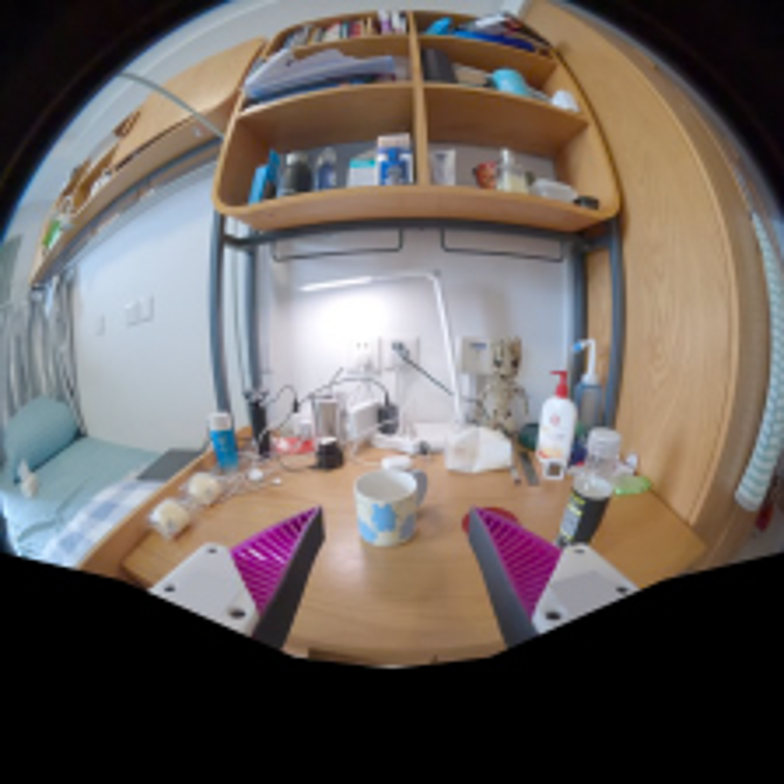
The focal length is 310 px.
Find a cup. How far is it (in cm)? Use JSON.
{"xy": [386, 502], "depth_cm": 35.6}
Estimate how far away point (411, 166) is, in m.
0.50
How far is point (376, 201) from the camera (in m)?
0.49
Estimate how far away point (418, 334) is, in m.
0.77
